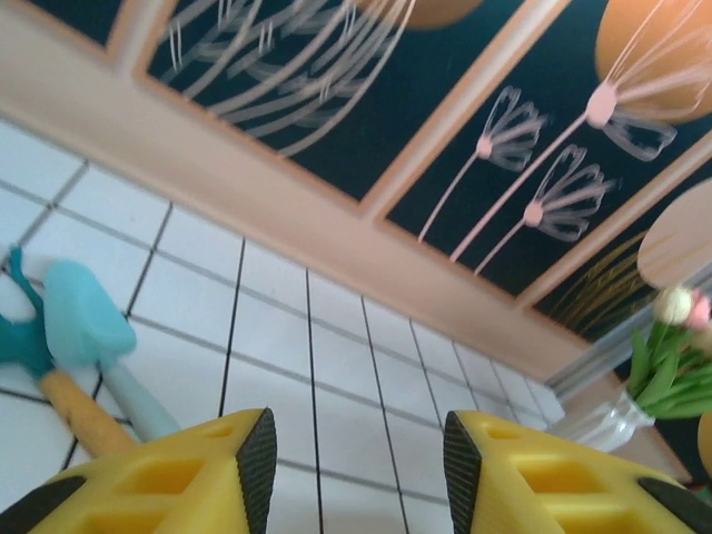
- How much more must the gripper move forward for its fingers to be level with the yellow wooden handle near 97,431? Answer in a sentence.
- Depth-wise, along the approach, the yellow wooden handle near 97,431 lies in front of the fingers by 0.142 m.
- How far do the fingertips need to slide left or right to match up with the yellow wooden handle near 97,431? Answer in a sentence.
- The lateral move that lines the hand up with the yellow wooden handle near 97,431 is 0.173 m to the left.
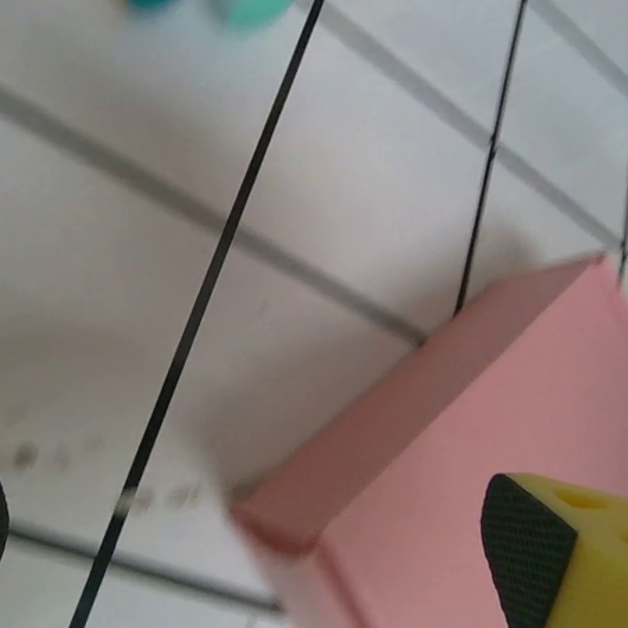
- How much more must the gripper move forward for its fingers to be level with the box near 542,381? Answer in a sentence.
- Depth-wise, along the approach, the box near 542,381 lies in front of the fingers by 0.073 m.
- How far do the fingertips need to slide left or right to match up with the box near 542,381? Answer in a sentence.
- The lateral move that lines the hand up with the box near 542,381 is 0.094 m to the right.
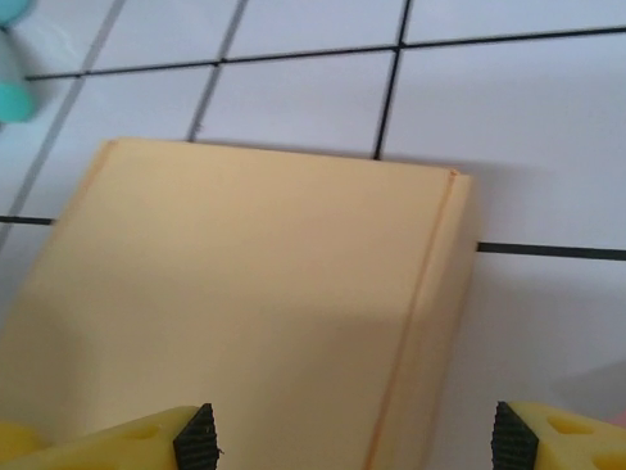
- How much more must the gripper move forward for its fingers to be level with the tan box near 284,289? Answer in a sentence.
- Depth-wise, along the approach, the tan box lies in front of the fingers by 0.068 m.
- How far do the fingertips need to slide left or right to match up with the tan box? Answer in a sentence.
- The lateral move that lines the hand up with the tan box is 0.020 m to the left.
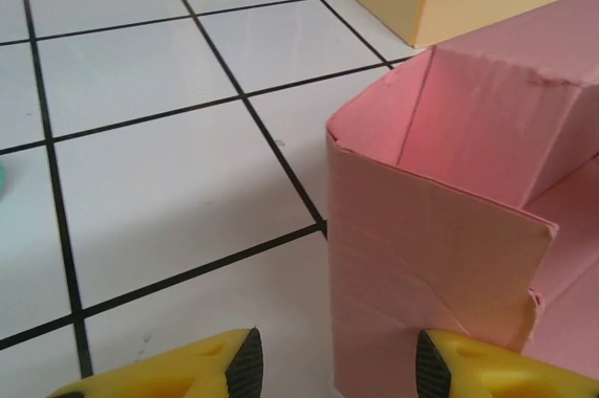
- How much more must the gripper move forward for its fingers to be level with the paper box near 499,170? Answer in a sentence.
- Depth-wise, along the approach, the paper box near 499,170 lies in front of the fingers by 0.021 m.
- How far do the fingertips need to slide left or right to match up with the paper box near 499,170? Answer in a sentence.
- The lateral move that lines the hand up with the paper box near 499,170 is 0.037 m to the right.
